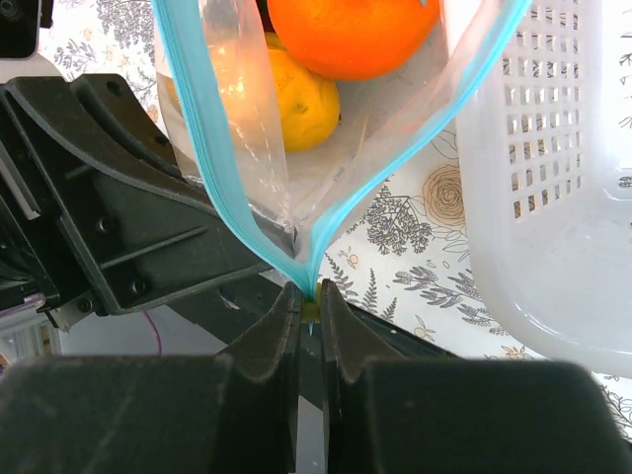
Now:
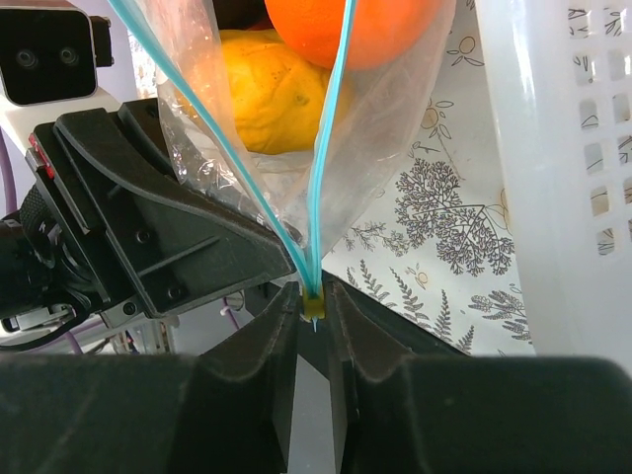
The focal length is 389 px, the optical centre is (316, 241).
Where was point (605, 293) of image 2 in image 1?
[518, 243]
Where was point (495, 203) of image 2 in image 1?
[417, 195]
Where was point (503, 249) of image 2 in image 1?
[422, 232]
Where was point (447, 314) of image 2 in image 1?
[374, 289]
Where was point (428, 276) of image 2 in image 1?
[358, 257]
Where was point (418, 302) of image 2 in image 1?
[348, 281]
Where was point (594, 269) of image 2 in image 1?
[512, 226]
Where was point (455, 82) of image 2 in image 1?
[389, 95]
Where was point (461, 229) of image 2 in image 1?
[389, 216]
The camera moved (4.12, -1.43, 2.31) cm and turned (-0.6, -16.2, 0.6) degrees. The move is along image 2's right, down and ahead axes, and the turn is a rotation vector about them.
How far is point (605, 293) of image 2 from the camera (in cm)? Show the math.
Match in image 1: (518, 243)
Lens distortion: small
With the camera's turn undone = (518, 243) rotated by (0.6, 16.2, -0.6) degrees = (687, 236)
Shift in x = 687 - 605 = 82 px
Pixels from centre = 687 - 316 = 371 px
Depth = (focal length * move right - pixels from centre * move ahead) / shift = (389 * 4.12 - 371 * 2.31) / 82 = (1602.68 - 857.01) / 82 = 745.67 / 82 = 9.1 cm
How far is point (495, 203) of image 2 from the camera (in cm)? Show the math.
Match in image 1: (417, 195)
Lens distortion: small
With the camera's turn undone = (417, 195) rotated by (0.6, 16.2, -0.6) degrees = (547, 183)
Shift in x = 547 - 495 = 52 px
Pixels from centre = 547 - 316 = 231 px
Depth = (focal length * move right - pixels from centre * move ahead) / shift = (389 * 4.12 - 231 * 2.31) / 52 = (1602.68 - 533.61) / 52 = 1069.07 / 52 = 20.6 cm
